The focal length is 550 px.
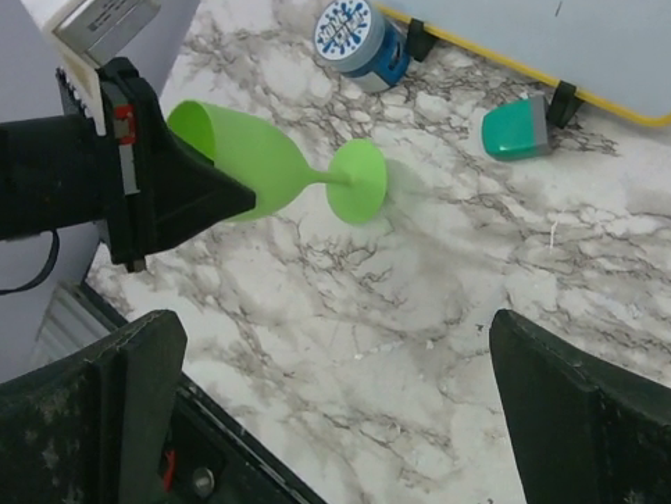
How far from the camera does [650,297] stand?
37.5cm

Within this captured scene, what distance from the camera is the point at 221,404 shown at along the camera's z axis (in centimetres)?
58.3

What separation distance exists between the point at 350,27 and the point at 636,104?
24.0 centimetres

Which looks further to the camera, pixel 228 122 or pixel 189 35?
pixel 189 35

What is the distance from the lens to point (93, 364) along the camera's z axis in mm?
103

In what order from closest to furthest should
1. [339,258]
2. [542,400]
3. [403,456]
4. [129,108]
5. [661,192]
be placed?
[542,400] < [129,108] < [661,192] < [403,456] < [339,258]

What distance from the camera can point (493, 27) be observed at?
1.377ft

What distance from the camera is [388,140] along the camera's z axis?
51.5cm

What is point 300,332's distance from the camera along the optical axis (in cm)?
53.9

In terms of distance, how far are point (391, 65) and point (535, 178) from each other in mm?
168

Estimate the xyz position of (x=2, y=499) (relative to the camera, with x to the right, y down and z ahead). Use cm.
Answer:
(-4.6, 3.4, 7.5)

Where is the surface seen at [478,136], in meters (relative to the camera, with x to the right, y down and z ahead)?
(0.123, -0.099, 0.465)

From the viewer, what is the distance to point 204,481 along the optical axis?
22.61 inches

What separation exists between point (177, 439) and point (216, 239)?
226 millimetres

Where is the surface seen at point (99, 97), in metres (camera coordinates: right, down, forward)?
(-0.107, -0.070, 0.249)

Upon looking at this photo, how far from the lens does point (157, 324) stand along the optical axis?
132 mm

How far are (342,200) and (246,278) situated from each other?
16.1 cm

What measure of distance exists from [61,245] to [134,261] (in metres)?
0.53

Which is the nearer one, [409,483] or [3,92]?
[409,483]

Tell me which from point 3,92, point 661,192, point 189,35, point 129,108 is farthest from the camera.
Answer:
point 189,35

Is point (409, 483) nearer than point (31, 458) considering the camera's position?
No

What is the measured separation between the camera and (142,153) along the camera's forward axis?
0.27 metres

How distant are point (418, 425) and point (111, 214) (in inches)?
12.03
